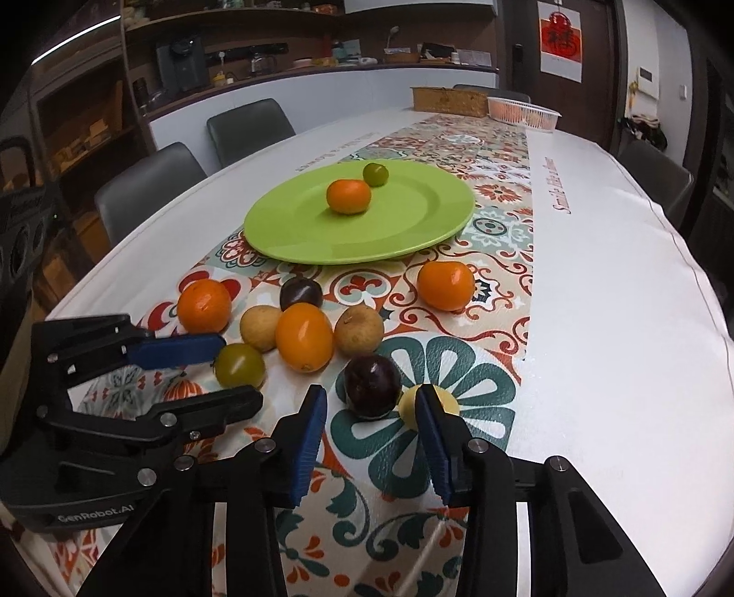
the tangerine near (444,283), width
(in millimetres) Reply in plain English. I'd put it at 34 millimetres.
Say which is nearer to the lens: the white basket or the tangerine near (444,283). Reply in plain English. The tangerine is closer.
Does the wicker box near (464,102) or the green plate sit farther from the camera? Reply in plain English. That would be the wicker box.
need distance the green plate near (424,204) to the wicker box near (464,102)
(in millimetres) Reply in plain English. It comes to 804 millimetres.
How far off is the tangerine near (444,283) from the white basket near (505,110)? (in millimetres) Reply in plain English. About 906 millimetres apart.
